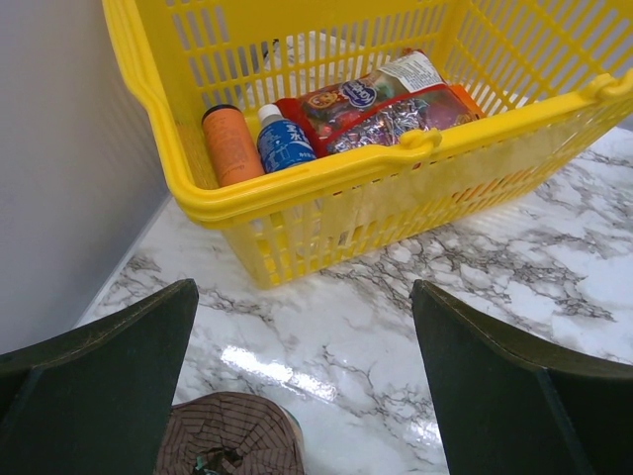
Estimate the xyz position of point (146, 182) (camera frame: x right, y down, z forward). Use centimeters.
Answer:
(-21.5, -7.5, 48.1)

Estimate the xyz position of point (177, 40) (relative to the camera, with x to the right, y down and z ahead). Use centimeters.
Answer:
(-15.3, -21.9, 41.5)

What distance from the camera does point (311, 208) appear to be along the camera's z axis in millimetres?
272

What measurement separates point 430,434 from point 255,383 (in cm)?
18.1

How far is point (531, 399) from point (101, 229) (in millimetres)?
465

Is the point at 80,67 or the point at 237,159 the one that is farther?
the point at 237,159

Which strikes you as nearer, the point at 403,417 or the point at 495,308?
the point at 403,417

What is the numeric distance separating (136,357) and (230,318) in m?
0.328

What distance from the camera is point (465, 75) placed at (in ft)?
1.821

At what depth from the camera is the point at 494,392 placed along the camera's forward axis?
0.271 ft

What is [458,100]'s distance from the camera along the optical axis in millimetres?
481

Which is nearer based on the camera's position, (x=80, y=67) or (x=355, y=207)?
(x=355, y=207)

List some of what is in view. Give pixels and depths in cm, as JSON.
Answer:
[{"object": "yellow basket", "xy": [297, 188], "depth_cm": 22.0}]

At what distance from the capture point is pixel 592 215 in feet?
1.673

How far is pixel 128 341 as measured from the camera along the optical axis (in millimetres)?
97

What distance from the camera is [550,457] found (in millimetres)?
66

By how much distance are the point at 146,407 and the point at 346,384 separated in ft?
1.034

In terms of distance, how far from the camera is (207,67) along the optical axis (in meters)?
0.463
